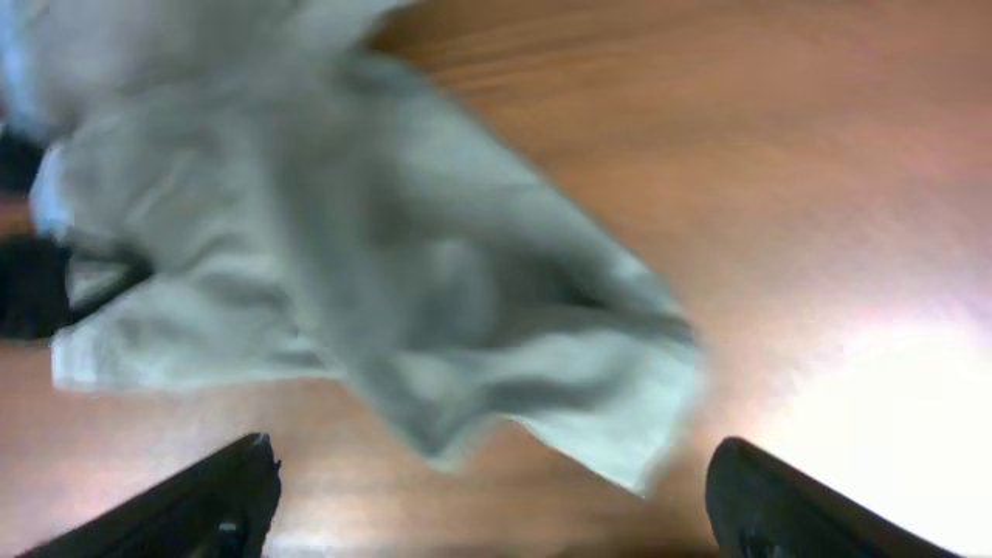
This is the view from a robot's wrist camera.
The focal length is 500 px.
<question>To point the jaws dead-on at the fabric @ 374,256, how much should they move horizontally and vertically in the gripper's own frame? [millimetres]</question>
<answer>75 left, 48 down</answer>
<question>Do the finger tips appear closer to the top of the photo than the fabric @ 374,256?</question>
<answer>no</answer>
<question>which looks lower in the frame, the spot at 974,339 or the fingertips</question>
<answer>the fingertips</answer>
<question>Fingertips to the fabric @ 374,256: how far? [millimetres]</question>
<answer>236</answer>
